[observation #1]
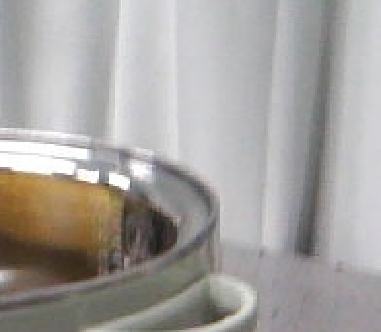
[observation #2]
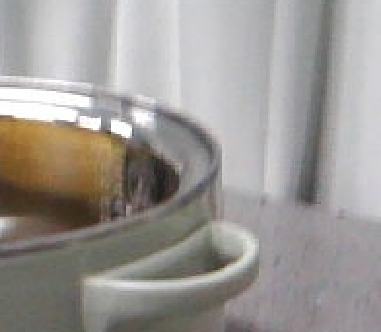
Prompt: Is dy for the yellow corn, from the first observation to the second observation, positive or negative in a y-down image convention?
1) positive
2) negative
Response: 2) negative

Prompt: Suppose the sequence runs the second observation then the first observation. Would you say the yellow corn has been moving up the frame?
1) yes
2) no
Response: 2) no

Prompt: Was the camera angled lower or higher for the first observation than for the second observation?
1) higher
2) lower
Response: 1) higher

